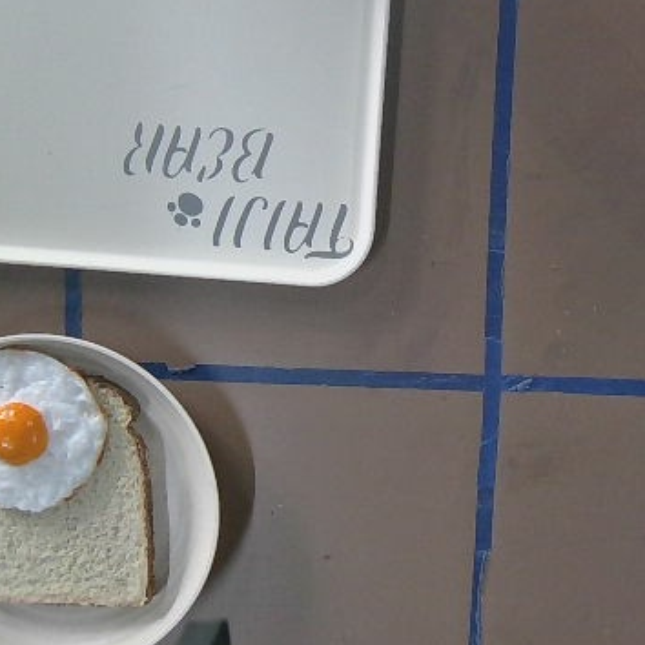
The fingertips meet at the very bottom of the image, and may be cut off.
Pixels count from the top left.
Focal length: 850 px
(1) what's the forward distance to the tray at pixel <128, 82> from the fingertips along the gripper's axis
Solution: 33.3 cm.
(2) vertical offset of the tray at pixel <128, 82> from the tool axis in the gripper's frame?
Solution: Shift 16.0 cm up.
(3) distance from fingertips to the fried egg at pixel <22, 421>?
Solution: Approximately 38.0 cm.
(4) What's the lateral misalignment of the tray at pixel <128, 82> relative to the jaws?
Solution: Close to 17.6 cm to the left.
